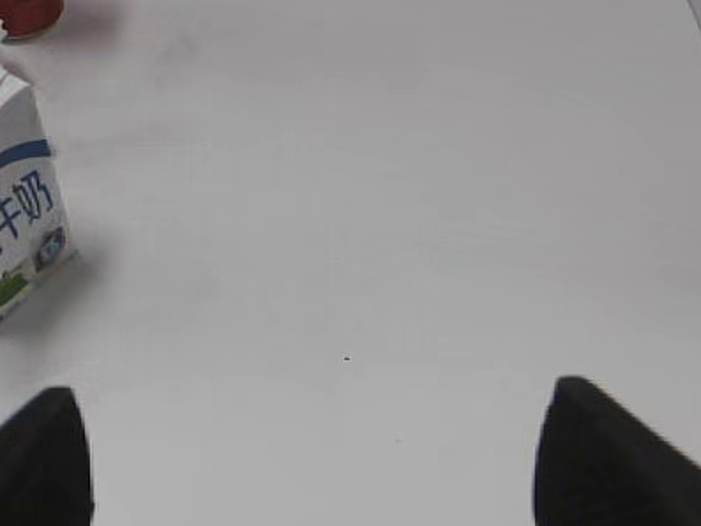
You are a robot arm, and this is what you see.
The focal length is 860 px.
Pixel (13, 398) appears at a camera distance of 37.7cm.
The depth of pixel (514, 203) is 47.6cm.
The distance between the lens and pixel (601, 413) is 10.7cm.
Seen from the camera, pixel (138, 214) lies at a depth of 45.0cm.
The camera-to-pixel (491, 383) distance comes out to 40.0cm.
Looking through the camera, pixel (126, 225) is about 44.5cm away.
